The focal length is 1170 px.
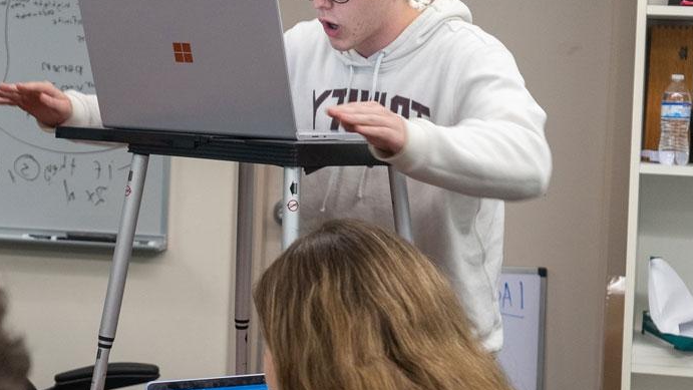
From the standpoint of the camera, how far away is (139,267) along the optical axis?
3324mm

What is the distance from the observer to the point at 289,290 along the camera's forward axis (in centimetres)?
122

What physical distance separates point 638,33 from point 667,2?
0.26 metres

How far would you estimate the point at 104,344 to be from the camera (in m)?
1.71

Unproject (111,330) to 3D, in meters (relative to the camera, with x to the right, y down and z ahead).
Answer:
(-0.35, 0.20, 1.73)

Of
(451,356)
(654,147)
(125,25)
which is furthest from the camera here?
(654,147)

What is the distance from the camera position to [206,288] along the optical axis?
3.31 meters

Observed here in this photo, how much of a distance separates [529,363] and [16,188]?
155 centimetres

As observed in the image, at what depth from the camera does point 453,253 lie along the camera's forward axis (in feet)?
5.93

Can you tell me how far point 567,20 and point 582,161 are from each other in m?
0.41

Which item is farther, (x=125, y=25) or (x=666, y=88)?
(x=666, y=88)

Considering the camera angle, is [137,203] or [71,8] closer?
[137,203]

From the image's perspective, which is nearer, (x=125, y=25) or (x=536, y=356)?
(x=125, y=25)

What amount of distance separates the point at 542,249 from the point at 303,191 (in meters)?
1.60

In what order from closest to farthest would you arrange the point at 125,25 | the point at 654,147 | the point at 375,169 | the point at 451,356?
the point at 451,356, the point at 125,25, the point at 375,169, the point at 654,147

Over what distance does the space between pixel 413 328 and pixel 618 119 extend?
2235 millimetres

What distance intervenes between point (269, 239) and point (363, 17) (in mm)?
1773

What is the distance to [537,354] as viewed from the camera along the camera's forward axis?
341 centimetres

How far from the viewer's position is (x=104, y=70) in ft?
5.44

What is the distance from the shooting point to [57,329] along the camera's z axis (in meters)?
3.39

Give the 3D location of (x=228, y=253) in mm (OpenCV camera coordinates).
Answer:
(-334, 164, 3298)

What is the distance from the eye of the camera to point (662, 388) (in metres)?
3.21

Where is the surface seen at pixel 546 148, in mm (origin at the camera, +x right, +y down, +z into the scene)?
(275, -64, 1630)
